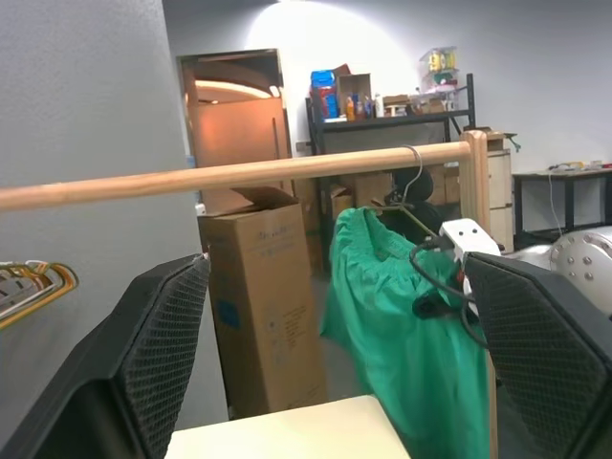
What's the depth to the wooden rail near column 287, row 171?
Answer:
50.7cm
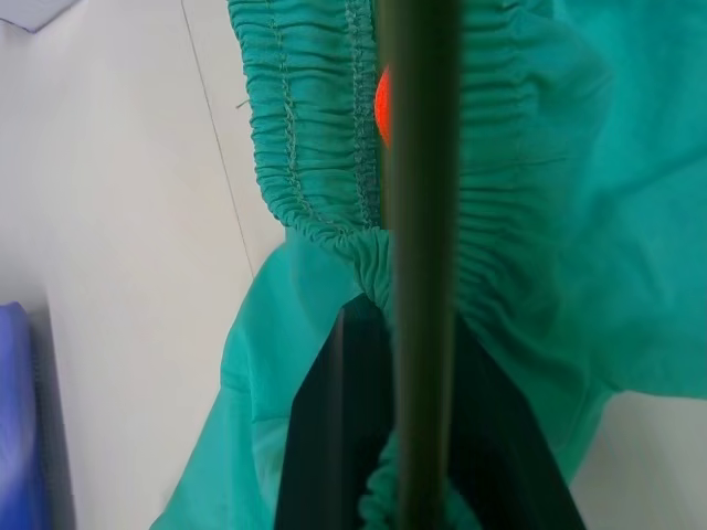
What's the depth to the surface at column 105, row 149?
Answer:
28.5cm
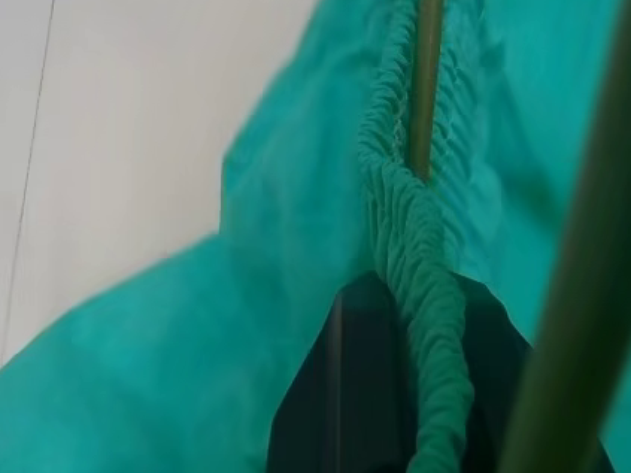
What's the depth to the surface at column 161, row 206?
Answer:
21.7cm
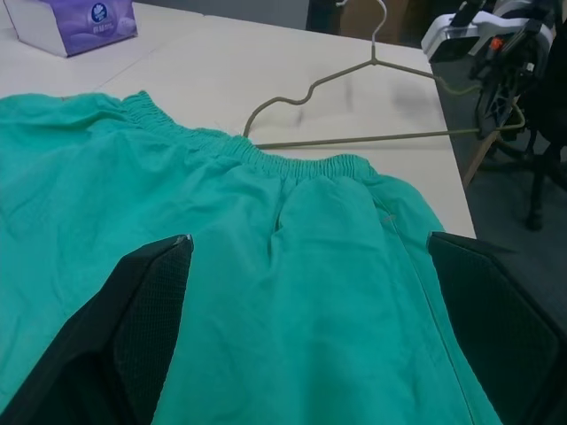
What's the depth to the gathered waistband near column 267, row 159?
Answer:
26.4cm
